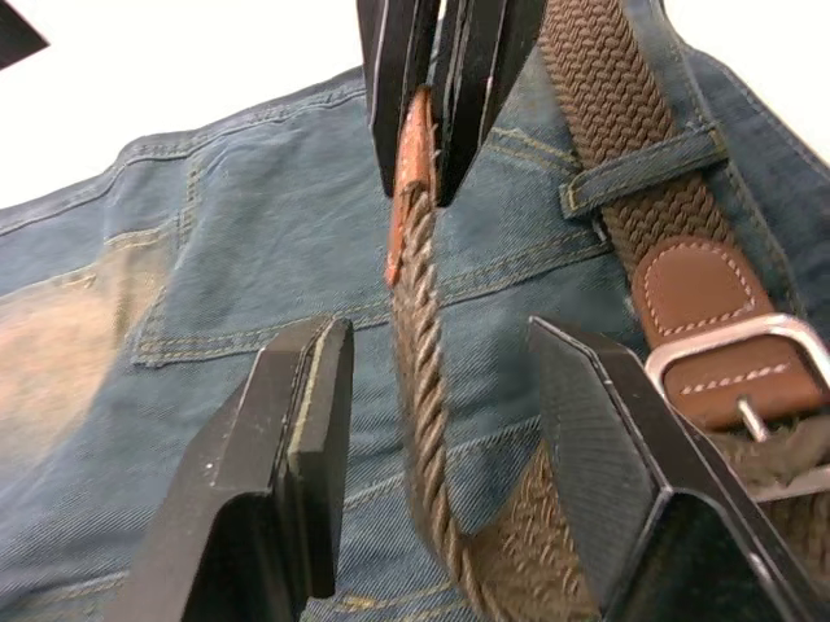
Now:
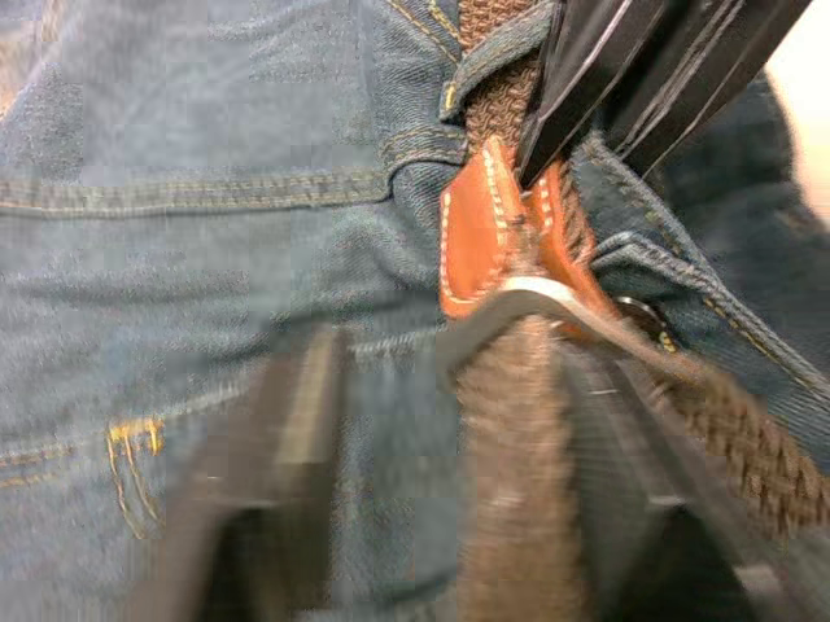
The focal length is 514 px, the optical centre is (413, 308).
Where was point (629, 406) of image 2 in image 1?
on the gripper
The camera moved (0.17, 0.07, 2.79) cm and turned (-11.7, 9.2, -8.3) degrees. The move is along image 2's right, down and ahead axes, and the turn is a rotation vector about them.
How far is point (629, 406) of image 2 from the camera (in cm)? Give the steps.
In image 1: it moves with the camera, so can't triangulate
Depth: about 7.3 cm
